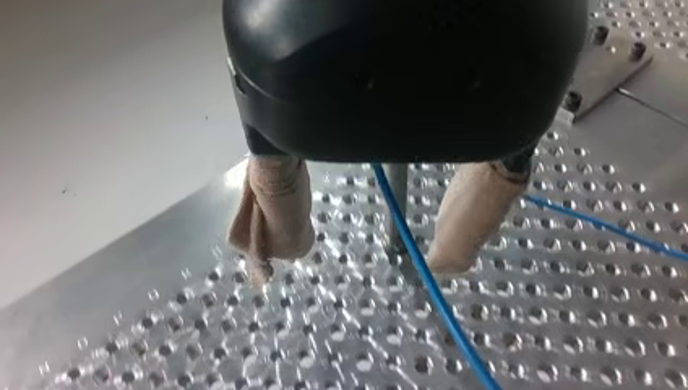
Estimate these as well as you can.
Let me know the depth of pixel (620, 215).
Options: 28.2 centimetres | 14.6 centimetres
28.2 centimetres

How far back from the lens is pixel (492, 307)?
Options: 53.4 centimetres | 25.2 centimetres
25.2 centimetres

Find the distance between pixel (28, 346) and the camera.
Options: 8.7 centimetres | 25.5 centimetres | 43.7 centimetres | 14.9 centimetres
25.5 centimetres

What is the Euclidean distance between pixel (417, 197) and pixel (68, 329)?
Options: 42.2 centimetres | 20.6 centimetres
20.6 centimetres

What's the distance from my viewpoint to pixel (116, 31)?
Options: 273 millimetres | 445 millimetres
445 millimetres

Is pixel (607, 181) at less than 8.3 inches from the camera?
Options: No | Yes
No

